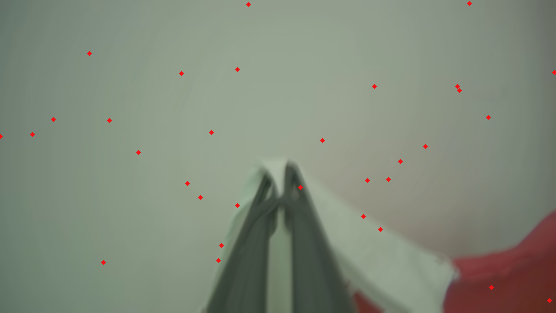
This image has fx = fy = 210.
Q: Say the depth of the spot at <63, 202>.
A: 0.200 metres
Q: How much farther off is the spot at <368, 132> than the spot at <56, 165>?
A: 0.146 metres
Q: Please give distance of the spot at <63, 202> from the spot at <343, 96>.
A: 0.375 metres
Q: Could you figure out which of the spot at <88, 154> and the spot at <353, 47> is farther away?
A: the spot at <353, 47>
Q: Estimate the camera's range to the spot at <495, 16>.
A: 0.366 metres
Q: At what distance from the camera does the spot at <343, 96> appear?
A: 0.331 metres
